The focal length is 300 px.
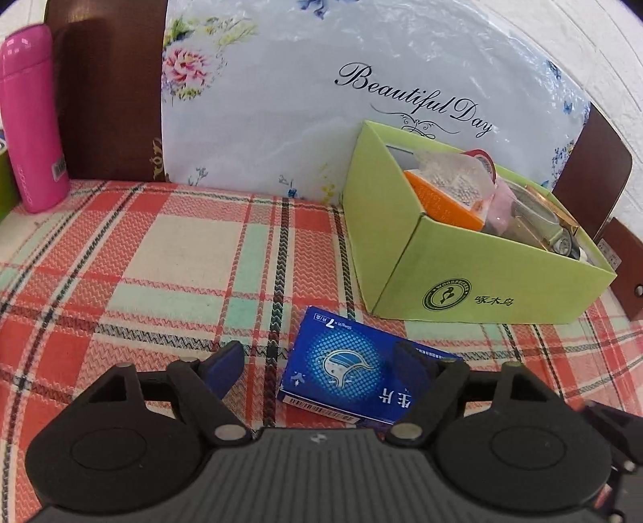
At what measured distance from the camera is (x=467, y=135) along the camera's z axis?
0.26 metres

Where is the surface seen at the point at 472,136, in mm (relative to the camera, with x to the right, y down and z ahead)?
(165, -144, 263)

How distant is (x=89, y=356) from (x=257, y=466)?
0.15 meters

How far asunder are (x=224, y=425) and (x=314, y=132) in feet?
0.85

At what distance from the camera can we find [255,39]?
0.615ft

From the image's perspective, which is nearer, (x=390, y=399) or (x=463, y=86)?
(x=390, y=399)

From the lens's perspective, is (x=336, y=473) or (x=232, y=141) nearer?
(x=336, y=473)

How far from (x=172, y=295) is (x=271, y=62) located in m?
0.20

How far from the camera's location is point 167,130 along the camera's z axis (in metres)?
0.24

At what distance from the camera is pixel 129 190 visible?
248 millimetres

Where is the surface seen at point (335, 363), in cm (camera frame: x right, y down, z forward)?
(1.0, 4.8, 15.4)

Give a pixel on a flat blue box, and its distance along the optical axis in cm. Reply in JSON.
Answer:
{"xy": [346, 368], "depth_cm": 15.3}

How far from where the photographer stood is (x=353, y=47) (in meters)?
0.20

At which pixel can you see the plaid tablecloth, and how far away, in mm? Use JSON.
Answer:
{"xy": [181, 250], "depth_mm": 209}

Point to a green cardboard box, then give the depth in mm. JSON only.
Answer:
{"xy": [474, 282], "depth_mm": 183}

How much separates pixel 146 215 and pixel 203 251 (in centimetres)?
7.3

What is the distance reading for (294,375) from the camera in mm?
145

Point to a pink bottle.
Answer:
(32, 121)

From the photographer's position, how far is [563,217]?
0.816 feet

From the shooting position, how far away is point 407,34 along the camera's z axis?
0.19 m

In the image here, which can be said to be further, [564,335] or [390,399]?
[564,335]
